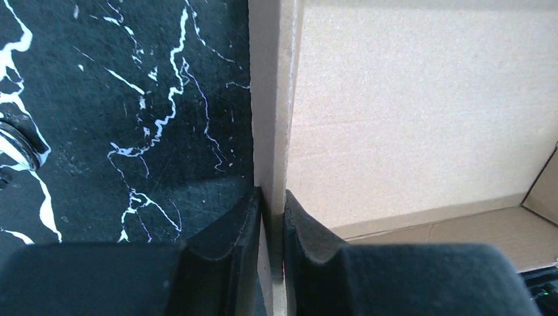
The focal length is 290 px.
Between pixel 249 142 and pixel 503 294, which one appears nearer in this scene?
pixel 503 294

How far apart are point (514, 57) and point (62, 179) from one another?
10.83 inches

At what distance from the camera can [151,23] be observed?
0.12 meters

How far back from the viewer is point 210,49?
0.13 metres

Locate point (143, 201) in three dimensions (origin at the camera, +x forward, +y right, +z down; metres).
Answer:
(0.164, -0.075, 0.024)

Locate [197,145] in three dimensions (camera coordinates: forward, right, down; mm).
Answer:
(155, -42, -8)

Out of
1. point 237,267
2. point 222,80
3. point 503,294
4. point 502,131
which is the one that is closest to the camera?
point 503,294

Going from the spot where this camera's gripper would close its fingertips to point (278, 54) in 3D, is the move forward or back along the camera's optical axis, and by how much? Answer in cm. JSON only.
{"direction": "back", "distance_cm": 5.3}

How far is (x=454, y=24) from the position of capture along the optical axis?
157 mm

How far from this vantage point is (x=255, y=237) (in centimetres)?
11.3

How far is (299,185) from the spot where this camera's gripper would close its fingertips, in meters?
0.04

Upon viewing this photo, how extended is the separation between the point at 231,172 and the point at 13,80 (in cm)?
10.7

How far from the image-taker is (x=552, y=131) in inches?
8.75

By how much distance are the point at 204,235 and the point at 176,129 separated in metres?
0.08

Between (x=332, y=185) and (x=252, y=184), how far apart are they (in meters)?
0.06

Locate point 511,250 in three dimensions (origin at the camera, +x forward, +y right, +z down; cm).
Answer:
(22.3, 18.9, 7.1)

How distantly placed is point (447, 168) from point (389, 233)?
6.7 cm

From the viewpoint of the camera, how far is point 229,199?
17.9cm

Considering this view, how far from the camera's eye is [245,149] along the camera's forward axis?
0.538 feet

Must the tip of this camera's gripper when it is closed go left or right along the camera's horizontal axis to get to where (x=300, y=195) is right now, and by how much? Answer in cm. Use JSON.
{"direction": "right", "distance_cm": 2.0}

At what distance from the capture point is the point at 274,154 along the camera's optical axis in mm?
113

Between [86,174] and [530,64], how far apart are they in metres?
0.28

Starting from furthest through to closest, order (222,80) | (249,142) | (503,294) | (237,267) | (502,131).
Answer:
(502,131), (249,142), (222,80), (237,267), (503,294)

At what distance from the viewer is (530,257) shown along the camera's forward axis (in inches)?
8.62

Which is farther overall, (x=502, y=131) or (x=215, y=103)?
(x=502, y=131)

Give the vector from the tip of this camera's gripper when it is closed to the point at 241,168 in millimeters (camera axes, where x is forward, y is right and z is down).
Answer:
(20, -17, -13)
